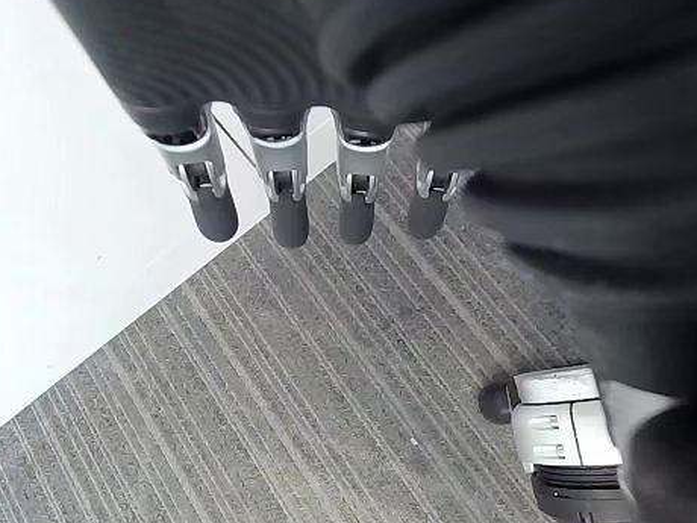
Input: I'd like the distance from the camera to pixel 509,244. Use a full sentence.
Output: The distance between the lens and pixel 509,244 is 10.0 cm.
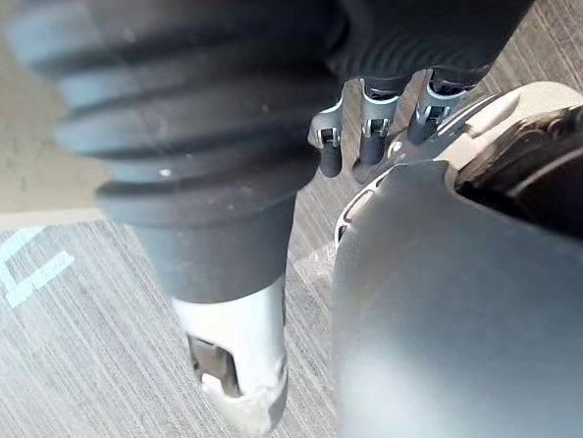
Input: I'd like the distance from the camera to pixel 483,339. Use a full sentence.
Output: The distance between the lens and pixel 483,339 is 6.2 cm.
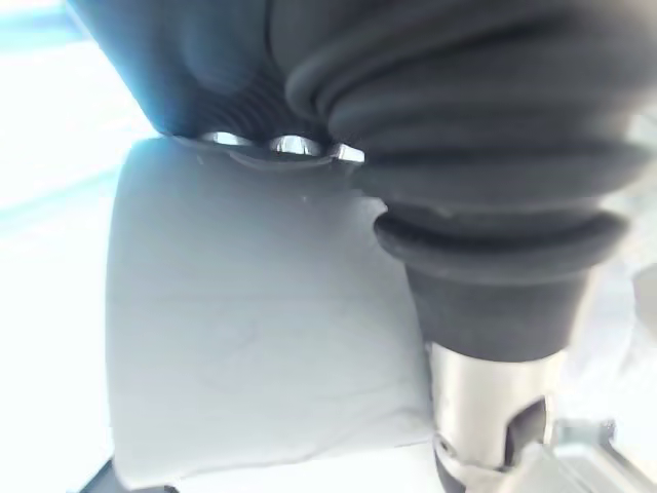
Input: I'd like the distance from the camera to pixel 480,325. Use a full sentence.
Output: The distance between the lens and pixel 480,325 is 15.7 cm.
